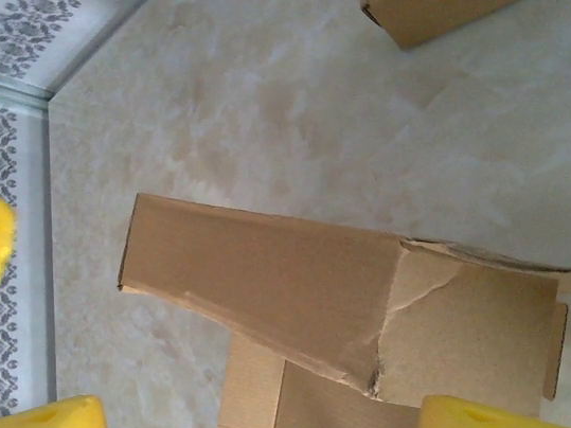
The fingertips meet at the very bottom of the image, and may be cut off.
Determine if the end effector, advanced 1 inch along its pointing direction, would still be short of the box @ 270,275. Yes or no? Yes.
